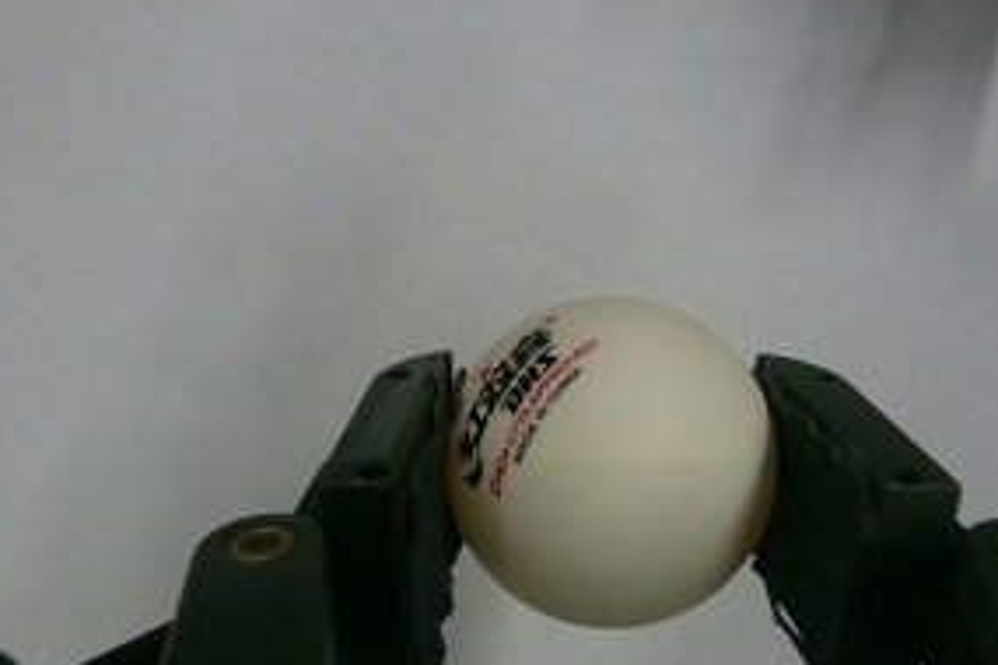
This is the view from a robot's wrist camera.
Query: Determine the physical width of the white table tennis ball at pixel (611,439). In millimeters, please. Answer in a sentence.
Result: The real width of the white table tennis ball at pixel (611,439) is roughly 33 mm.
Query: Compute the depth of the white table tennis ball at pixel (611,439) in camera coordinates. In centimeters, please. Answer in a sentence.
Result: In this image, the depth of the white table tennis ball at pixel (611,439) is roughly 7.1 cm.
